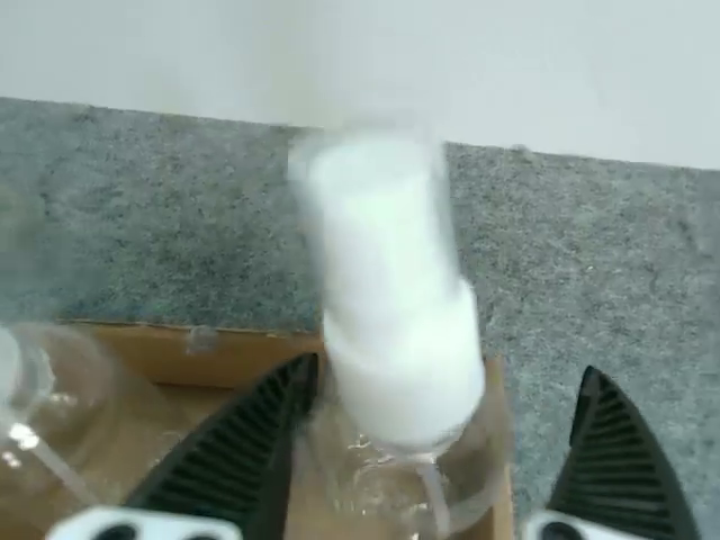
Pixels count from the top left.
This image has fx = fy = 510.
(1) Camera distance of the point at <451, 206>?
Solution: About 23.8 cm.
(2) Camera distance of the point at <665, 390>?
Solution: About 19.0 cm.
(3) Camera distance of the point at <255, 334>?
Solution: About 16.3 cm.
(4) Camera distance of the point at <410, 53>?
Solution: About 22.1 cm.
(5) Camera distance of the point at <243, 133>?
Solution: About 26.7 cm.
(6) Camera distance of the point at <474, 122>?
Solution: About 24.6 cm.
